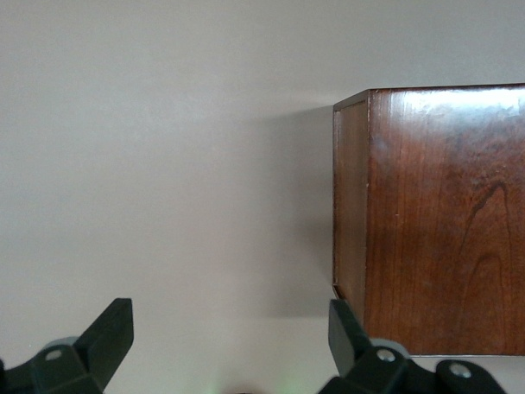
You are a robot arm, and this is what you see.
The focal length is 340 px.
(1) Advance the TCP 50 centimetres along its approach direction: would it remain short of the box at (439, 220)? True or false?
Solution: false
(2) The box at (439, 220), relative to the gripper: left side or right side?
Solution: right
